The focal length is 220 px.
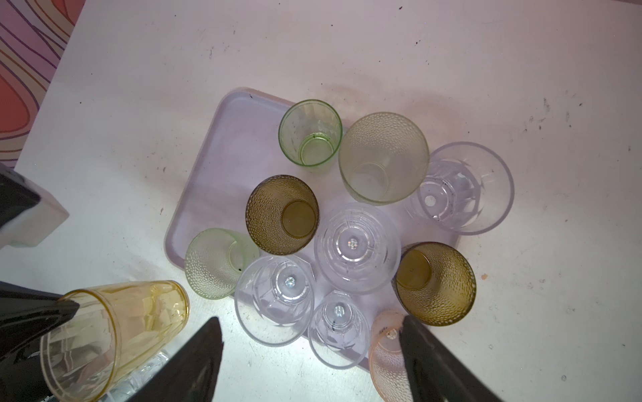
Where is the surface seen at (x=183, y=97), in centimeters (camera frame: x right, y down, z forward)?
(-21.5, -16.3, 38.1)

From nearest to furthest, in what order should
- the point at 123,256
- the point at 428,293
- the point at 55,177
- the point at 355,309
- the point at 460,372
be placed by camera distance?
the point at 460,372, the point at 428,293, the point at 355,309, the point at 123,256, the point at 55,177

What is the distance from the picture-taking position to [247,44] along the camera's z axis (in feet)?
1.23

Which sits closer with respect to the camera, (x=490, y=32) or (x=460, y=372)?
(x=460, y=372)

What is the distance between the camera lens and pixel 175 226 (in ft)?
1.16

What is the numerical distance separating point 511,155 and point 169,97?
1.730 feet

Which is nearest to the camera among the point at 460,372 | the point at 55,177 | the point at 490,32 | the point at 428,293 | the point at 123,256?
the point at 460,372

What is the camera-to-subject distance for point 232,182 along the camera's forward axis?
348mm

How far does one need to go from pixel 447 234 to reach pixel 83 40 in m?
0.71

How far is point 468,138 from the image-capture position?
309 millimetres

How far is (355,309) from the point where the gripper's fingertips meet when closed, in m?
0.22

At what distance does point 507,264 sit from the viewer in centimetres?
28.2

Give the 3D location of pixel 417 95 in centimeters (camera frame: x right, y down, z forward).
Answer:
(15.6, -14.2, 32.6)

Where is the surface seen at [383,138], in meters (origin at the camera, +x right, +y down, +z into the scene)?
(0.070, -0.056, 0.215)

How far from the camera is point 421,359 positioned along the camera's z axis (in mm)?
81

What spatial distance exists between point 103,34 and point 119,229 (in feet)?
1.16

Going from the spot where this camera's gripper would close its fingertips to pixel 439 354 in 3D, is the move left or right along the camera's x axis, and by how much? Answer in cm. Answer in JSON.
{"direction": "right", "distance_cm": 4.1}

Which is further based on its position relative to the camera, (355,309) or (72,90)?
(72,90)

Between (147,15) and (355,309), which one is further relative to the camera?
(147,15)

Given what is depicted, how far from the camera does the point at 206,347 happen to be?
75mm

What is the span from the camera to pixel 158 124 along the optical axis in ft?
1.25

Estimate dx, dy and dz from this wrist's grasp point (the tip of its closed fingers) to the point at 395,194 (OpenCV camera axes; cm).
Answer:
(7.6, -5.6, 10.8)

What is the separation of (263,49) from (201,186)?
232 mm

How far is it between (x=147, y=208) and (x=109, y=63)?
0.28 meters

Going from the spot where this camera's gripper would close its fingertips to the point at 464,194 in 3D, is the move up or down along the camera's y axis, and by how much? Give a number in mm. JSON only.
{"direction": "up", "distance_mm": 58}

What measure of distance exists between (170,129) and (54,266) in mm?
295

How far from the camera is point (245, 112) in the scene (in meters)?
0.36
